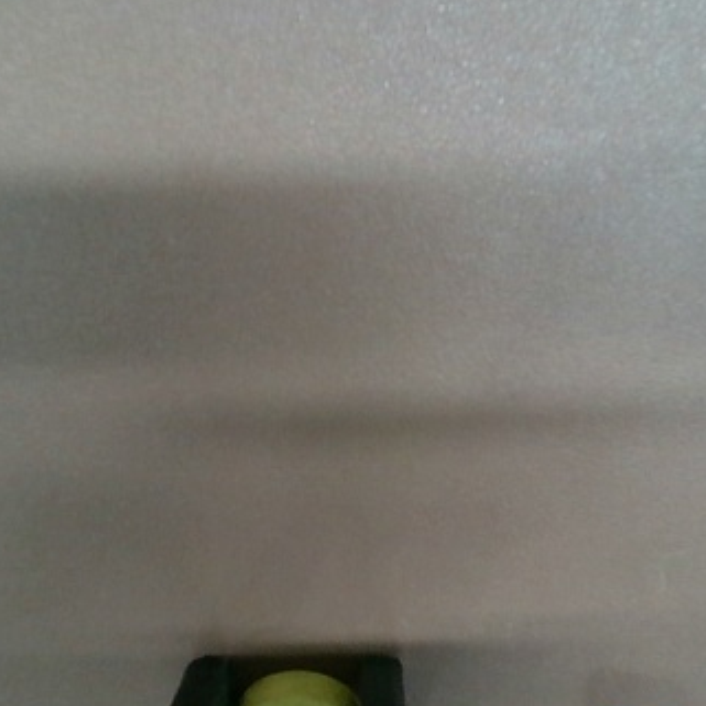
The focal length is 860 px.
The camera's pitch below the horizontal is 76 degrees.
